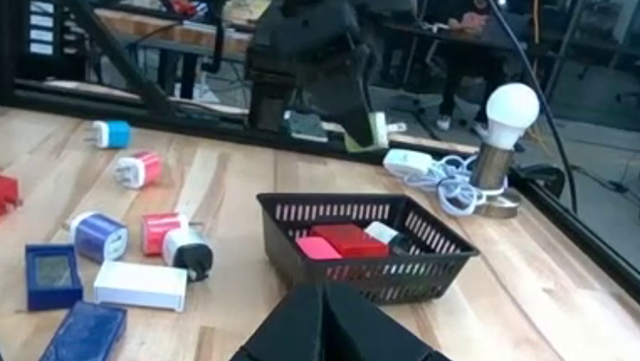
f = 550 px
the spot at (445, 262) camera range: 432 mm.
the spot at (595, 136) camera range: 4536 mm.
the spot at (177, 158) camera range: 659 mm.
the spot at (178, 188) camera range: 574 mm.
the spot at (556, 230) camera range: 679 mm.
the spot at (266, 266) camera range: 460 mm.
